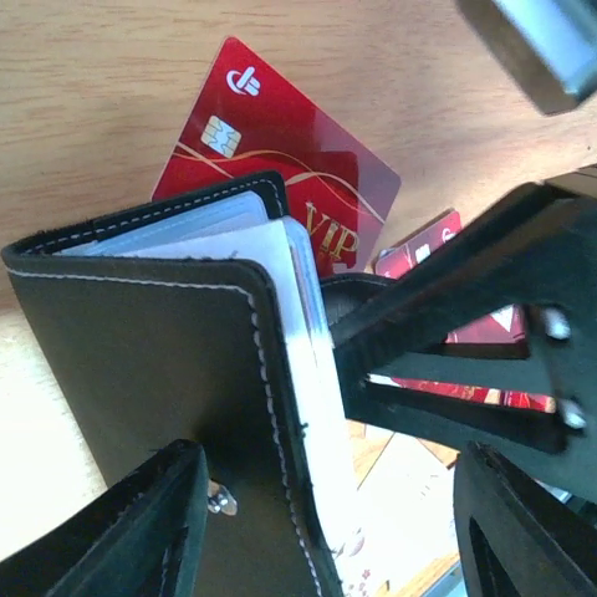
Please check if the fingers are aligned to the red card located at [251, 123] within 3 centimeters. Return a boolean.
Answer:
false
Please check if the fingers are aligned to the card holder located at [166, 351] within 5.1 centimeters. Return a boolean.
Answer:
true
Along the direction of approach, how far does the red card located at [251, 123] lie ahead of the tips in centimetres?
Answer:
8.2 centimeters
